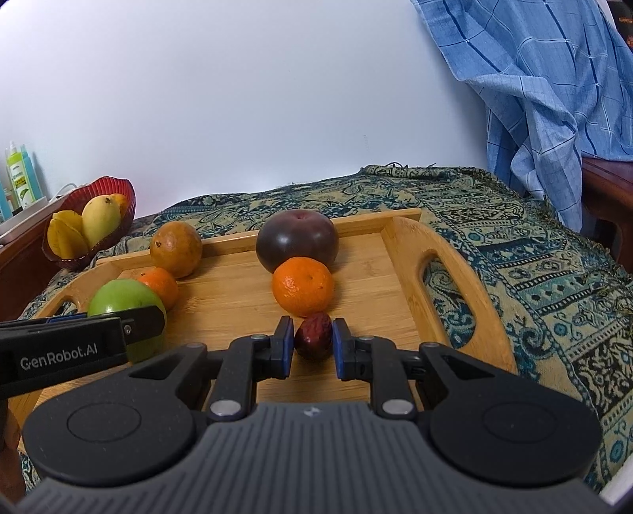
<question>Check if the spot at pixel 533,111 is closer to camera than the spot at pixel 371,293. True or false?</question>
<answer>False.</answer>
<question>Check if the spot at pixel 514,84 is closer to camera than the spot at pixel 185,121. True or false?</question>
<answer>True.</answer>
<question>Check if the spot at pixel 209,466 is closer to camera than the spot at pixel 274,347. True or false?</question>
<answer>True.</answer>
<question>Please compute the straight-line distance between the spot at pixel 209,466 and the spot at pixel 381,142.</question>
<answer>0.643 meters.</answer>
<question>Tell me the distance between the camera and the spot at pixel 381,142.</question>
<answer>0.595 meters.</answer>
